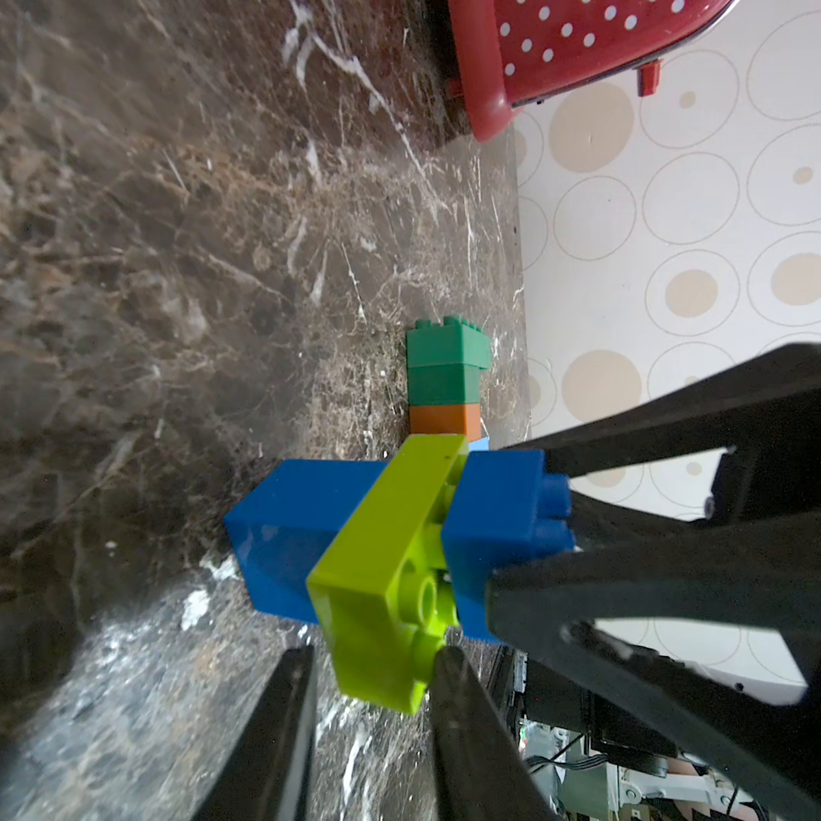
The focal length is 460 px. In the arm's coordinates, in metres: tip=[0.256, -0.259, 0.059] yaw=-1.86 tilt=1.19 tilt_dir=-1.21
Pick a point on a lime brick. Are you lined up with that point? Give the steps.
Lime brick: at (378, 588)
Where the gripper would land if lowered straight down: (370, 670)
Offset right in the image ≈ -0.007 m
Offset up in the image ≈ 0.018 m
Image right, in the arm's axes = (cos(yaw), sin(yaw)) = (cos(-1.86), sin(-1.86)) = (-0.285, -0.958)
Image up, in the arm's axes = (-sin(yaw), cos(yaw)) = (0.958, -0.285)
Move = offset right × image right + offset up × image up = -0.007 × (-0.285, -0.958) + 0.018 × (0.958, -0.285) = (0.019, 0.002) m
Goal = tip + move = (0.256, -0.259) + (0.019, 0.002) = (0.275, -0.257) m
Length of the move = √(0.019² + 0.002²) = 0.019 m
Lined up (within 0.02 m)? 0.019 < 0.02, so yes
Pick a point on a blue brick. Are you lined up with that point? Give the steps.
Blue brick: at (510, 505)
Where the gripper would land if lowered straight down: (370, 670)
Offset right in the image ≈ 0.017 m
Offset up in the image ≈ 0.031 m
Image right, in the arm's axes = (cos(yaw), sin(yaw)) = (cos(-1.86), sin(-1.86)) = (-0.285, -0.958)
Image up, in the arm's axes = (-sin(yaw), cos(yaw)) = (0.958, -0.285)
Move = offset right × image right + offset up × image up = 0.017 × (-0.285, -0.958) + 0.031 × (0.958, -0.285) = (0.025, -0.025) m
Goal = tip + move = (0.256, -0.259) + (0.025, -0.025) = (0.281, -0.284) m
Length of the move = √(0.025² + (-0.025)²) = 0.035 m
Lined up (within 0.02 m)? 0.035 ≥ 0.02, so no
